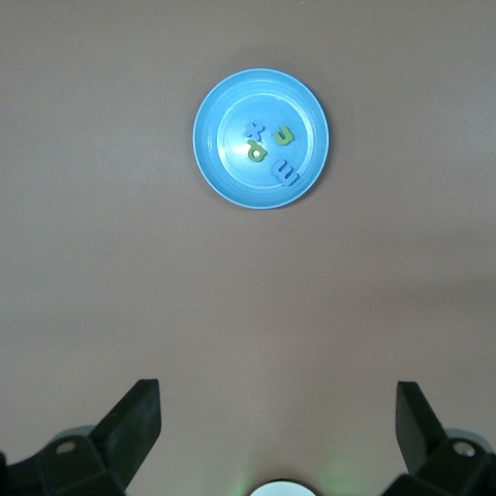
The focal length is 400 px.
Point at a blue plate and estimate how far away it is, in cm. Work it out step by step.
Pixel: (261, 134)
Endpoints: (260, 68), (260, 208)
Apparent size = 208 − 68 = 140 px
Actual size ≈ 19.9 cm
Depth = focal length × actual size ÷ apparent size = 400 × 19.9 ÷ 140 = 56.9 cm
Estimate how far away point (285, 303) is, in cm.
64.6
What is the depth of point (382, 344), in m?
0.652
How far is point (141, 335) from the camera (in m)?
0.664
